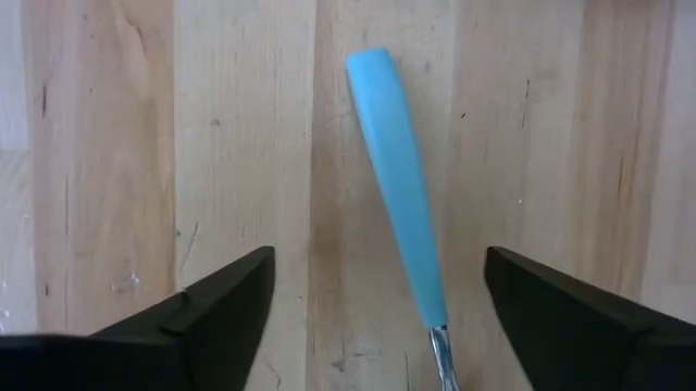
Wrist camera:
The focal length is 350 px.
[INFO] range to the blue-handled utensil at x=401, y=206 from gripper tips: 1.8 cm
